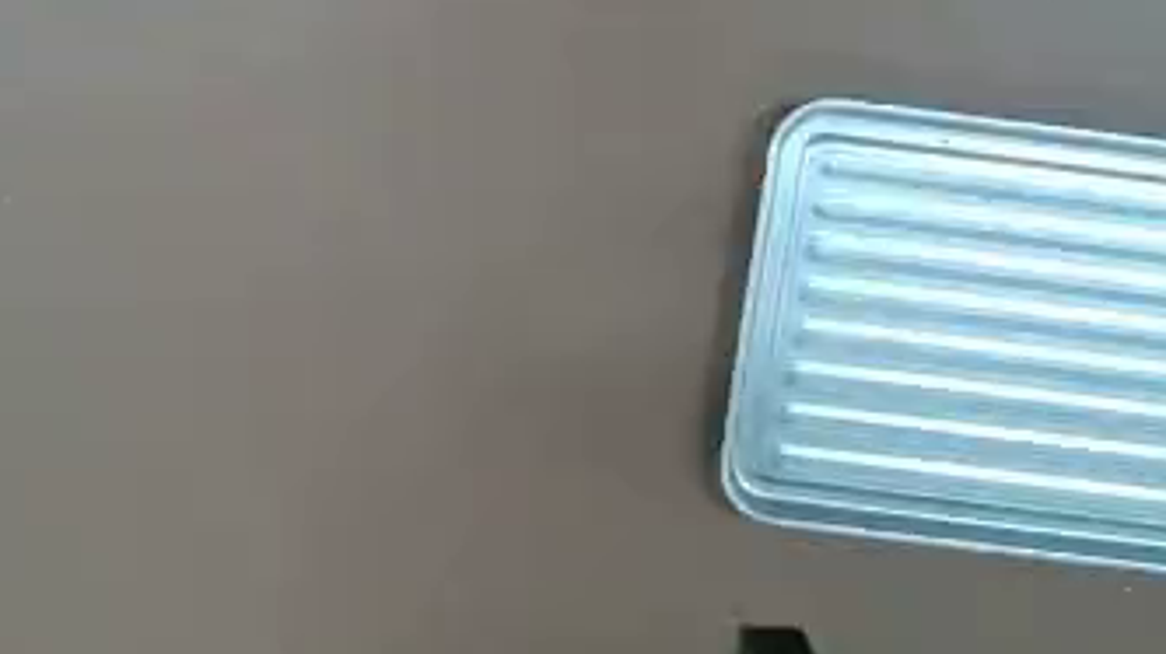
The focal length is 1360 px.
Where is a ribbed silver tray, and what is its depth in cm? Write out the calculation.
Position in the image: (1027, 337)
Opposite edges: (999, 549), (1053, 129)
Span in pixels = √((1053 − 999)² + (549 − 129)²) = 423 px
Actual span ≈ 19.7 cm
Depth = focal length × actual span / span in pixels = 1360 × 19.7 / 423 = 63.3 cm
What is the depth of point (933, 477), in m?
0.635
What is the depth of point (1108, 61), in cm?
61.3
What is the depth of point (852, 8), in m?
0.613
